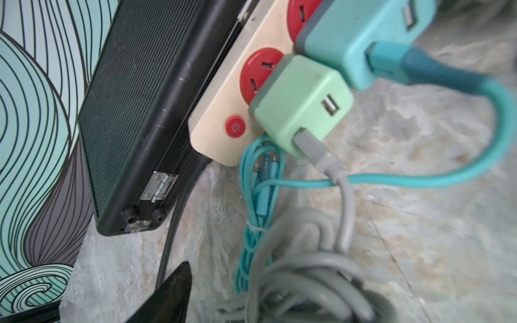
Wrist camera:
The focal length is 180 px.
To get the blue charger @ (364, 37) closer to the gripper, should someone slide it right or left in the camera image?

Left.

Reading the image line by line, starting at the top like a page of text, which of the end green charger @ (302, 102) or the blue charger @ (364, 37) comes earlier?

The blue charger.

